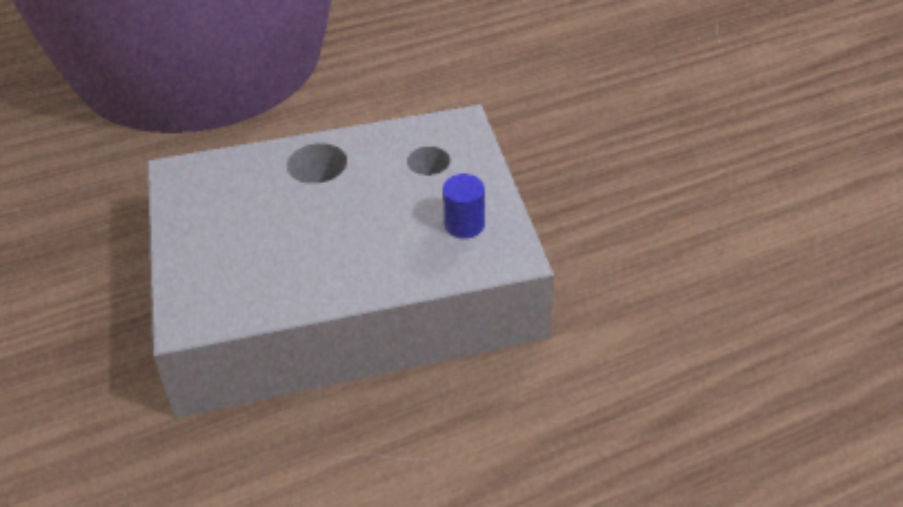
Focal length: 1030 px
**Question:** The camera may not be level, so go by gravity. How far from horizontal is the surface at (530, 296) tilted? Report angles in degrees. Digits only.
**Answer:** 90

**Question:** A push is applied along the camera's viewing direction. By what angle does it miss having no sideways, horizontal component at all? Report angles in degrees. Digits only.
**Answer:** 44

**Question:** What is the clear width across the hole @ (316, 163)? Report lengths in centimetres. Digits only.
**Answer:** 2

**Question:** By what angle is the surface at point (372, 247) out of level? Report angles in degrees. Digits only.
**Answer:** 0

